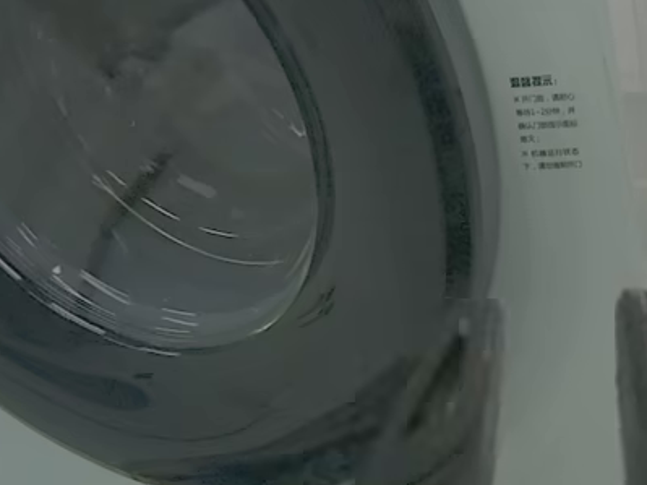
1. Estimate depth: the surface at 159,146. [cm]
Approximately 55.5 cm.
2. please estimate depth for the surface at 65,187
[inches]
Approximately 24.4 in.
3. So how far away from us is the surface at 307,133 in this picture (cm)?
Approximately 46.3 cm.
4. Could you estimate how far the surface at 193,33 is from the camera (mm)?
Approximately 478 mm.
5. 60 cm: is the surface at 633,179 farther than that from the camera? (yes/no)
No.
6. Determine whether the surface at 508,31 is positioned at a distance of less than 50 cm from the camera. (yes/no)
Yes.
